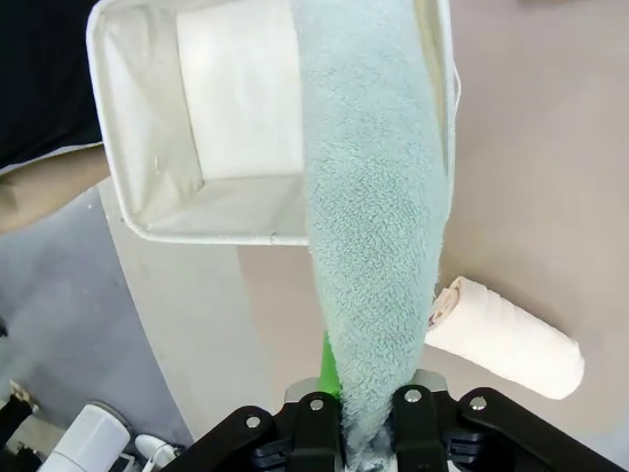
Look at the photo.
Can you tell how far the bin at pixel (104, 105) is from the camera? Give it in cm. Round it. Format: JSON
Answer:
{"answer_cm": 32}
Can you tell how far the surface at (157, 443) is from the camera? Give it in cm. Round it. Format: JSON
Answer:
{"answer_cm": 241}
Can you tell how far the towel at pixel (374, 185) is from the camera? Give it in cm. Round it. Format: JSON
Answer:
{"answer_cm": 13}
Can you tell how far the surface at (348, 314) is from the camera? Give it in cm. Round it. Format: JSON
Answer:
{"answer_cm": 12}
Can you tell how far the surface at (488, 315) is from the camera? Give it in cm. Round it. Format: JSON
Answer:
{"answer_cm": 41}
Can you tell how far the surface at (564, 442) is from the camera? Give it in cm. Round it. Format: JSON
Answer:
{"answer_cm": 8}
